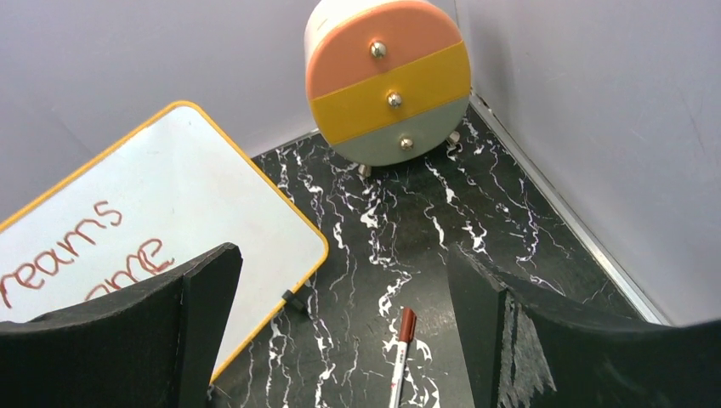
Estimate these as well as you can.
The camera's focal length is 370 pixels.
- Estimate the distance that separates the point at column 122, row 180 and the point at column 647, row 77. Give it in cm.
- 52.3 cm
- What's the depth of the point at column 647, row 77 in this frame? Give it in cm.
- 28.4 cm
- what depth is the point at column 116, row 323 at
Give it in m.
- 0.072 m
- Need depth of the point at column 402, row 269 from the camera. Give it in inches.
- 19.1 in
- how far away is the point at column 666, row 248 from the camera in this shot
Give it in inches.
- 12.8 in
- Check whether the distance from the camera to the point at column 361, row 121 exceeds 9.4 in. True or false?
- true
